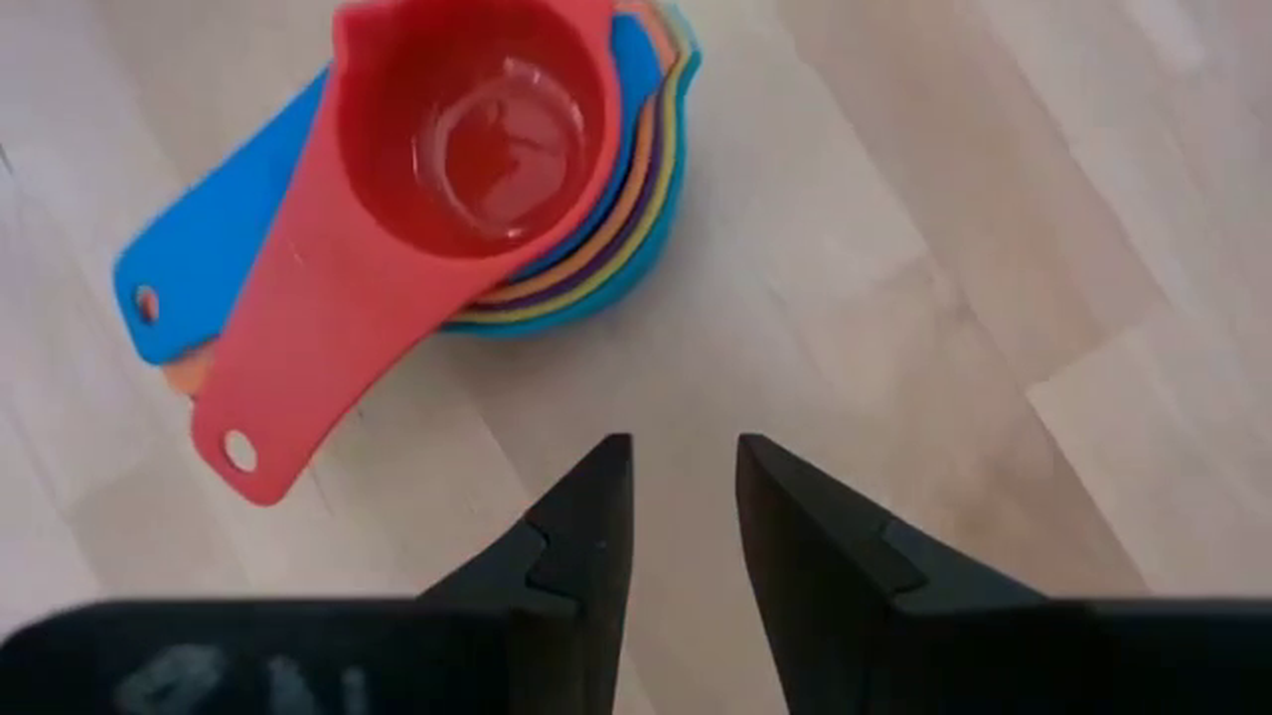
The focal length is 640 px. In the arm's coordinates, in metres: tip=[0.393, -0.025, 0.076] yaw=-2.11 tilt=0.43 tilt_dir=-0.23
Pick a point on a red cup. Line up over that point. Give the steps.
Red cup: at (474, 132)
Where the gripper would land: (706, 429)
Offset right in the image ≈ -0.052 m
Offset up in the image ≈ 0.073 m
Image right, in the arm's axes = (cos(yaw), sin(yaw)) = (cos(-2.11), sin(-2.11)) = (-0.513, -0.858)
Image up, in the arm's axes = (-sin(yaw), cos(yaw)) = (0.858, -0.513)
Move = offset right * image right + offset up * image up = -0.052 * (-0.513, -0.858) + 0.073 * (0.858, -0.513) = (0.089, 0.007) m
Goal = tip + move = (0.393, -0.025) + (0.089, 0.007) = (0.482, -0.018) m
Length of the move = sqrt(0.089^2 + 0.007^2) = 0.089 m
Lined up before moving (within 0.02 m)? 0.089 >= 0.02, so no
